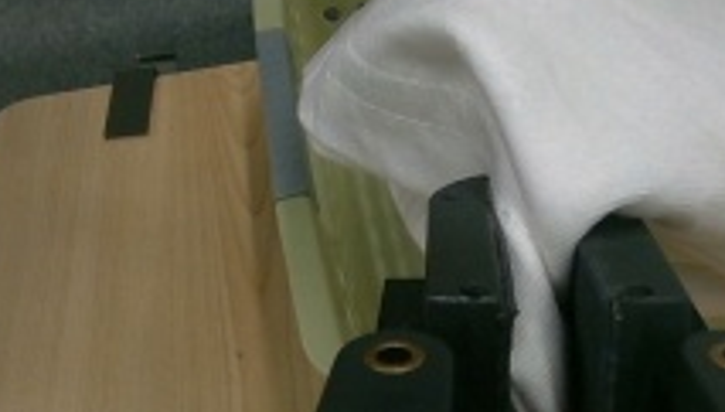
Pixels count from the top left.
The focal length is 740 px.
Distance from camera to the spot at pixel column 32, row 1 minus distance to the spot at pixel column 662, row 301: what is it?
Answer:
54.6 in
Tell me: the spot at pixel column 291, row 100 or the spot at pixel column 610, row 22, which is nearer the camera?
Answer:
the spot at pixel column 610, row 22
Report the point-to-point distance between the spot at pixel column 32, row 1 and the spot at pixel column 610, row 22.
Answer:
60.9 in
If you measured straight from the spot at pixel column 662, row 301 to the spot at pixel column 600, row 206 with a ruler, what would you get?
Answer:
0.7 in
